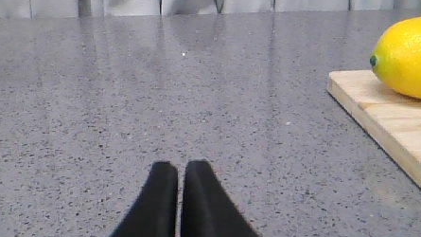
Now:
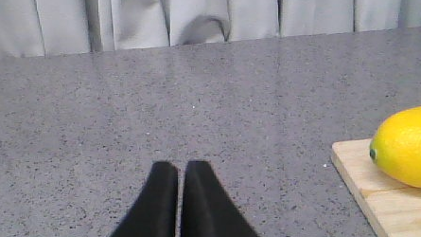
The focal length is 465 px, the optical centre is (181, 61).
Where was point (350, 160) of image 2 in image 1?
[348, 83]
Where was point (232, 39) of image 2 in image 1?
[225, 11]
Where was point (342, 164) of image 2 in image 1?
[339, 87]
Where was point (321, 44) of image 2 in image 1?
[315, 18]
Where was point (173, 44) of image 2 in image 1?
[165, 13]
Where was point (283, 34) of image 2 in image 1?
[277, 9]
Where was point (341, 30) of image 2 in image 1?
[336, 8]
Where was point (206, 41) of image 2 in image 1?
[199, 12]
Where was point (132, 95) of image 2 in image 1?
[120, 45]
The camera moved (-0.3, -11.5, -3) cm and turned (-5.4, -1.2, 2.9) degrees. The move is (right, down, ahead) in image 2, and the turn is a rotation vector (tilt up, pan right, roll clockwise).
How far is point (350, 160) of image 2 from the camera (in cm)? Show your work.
Same point in image 1: (348, 83)
Lens distortion: small
Without the rotation = (348, 83) rotated by (5.4, 1.2, -2.9) degrees = (359, 30)
Parallax in y = 30 - 160 = -130 px
Pixels from centre = 30 - 61 = -31 px
Depth = (focal length * move down - pixels from centre * move ahead) / parallax = (465 * (-11.5) - (-31) * (-3)) / (-130) = (-5347.5 - 93) / (-130) = -5440.5 / (-130) = 41.9 cm
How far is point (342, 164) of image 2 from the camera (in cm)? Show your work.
Same point in image 1: (339, 87)
Lens distortion: small
Without the rotation = (339, 87) rotated by (5.4, 1.2, -2.9) degrees = (350, 35)
Parallax in y = 35 - 164 = -129 px
Pixels from centre = 35 - 61 = -26 px
Depth = (focal length * move down - pixels from centre * move ahead) / parallax = (465 * (-11.5) - (-26) * (-3)) / (-129) = (-5347.5 - 78) / (-129) = -5425.5 / (-129) = 42.1 cm
